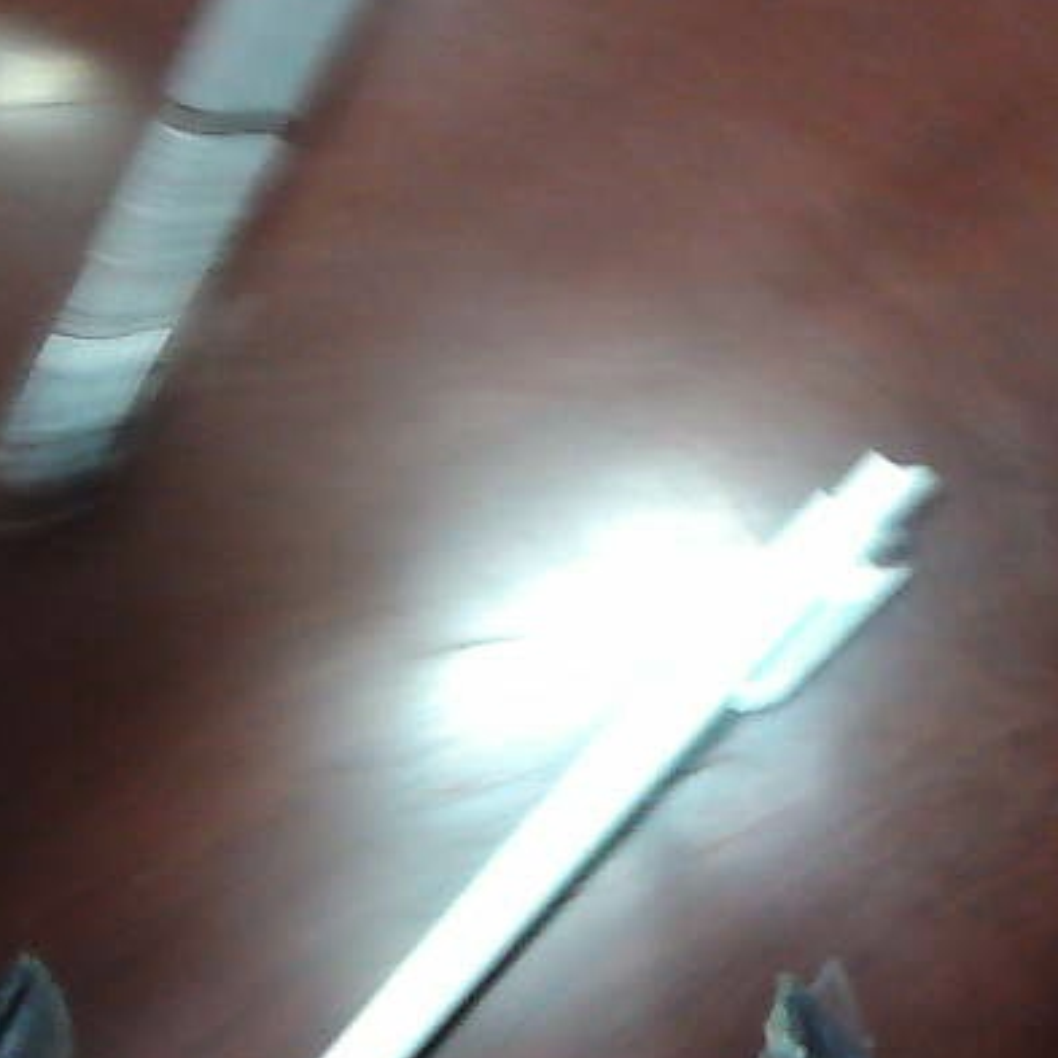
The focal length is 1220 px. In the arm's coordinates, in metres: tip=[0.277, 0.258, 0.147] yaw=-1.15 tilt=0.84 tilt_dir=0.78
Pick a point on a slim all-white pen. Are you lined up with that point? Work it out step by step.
Slim all-white pen: at (585, 814)
Going straight down, the gripper lands at: (706, 910)
Offset right in the picture ~ -0.019 m
Offset up in the picture ~ 0.013 m
Picture right, in the arm's axes = (cos(yaw), sin(yaw)) = (cos(-1.15), sin(-1.15)) = (0.408, -0.913)
Picture up, in the arm's axes = (-sin(yaw), cos(yaw)) = (0.913, 0.408)
Move = offset right * picture right + offset up * picture up = -0.019 * (0.408, -0.913) + 0.013 * (0.913, 0.408) = (0.004, 0.023) m
New position = tip + move = (0.277, 0.258) + (0.004, 0.023) = (0.281, 0.281) m
Distance to move = sqrt(0.004**2 + 0.023**2) = 0.023 m
Lined up (within 0.02 m)? 0.023 >= 0.02, so no
